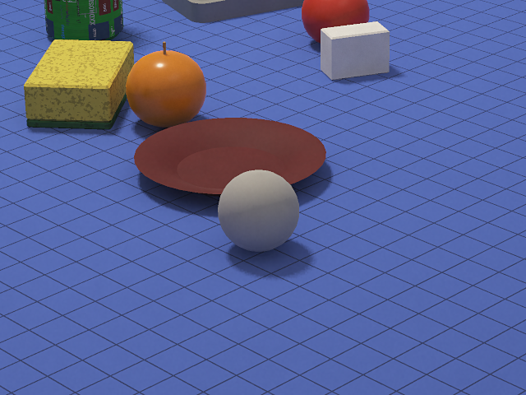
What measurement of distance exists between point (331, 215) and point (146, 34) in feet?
1.408

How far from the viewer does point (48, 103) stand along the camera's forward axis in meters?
1.433

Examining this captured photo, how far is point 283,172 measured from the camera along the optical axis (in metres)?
1.344

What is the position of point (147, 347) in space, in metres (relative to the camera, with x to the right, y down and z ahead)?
(-0.073, 0.095, 1.112)

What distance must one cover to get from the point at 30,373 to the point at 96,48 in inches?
18.88

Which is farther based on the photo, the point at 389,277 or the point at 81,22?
the point at 81,22

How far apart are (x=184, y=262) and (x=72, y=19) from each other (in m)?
0.454

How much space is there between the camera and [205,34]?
1.643 metres

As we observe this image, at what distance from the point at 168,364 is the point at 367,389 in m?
0.126

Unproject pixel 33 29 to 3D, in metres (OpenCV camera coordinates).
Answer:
(-0.217, -0.159, 1.665)

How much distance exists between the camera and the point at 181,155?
4.504ft

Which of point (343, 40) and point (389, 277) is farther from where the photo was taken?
point (343, 40)

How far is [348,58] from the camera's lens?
1.526 metres

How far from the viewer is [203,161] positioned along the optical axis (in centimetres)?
136.6

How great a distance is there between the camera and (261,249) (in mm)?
1217

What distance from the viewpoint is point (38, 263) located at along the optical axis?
4.006 ft

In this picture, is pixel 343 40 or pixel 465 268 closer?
pixel 465 268
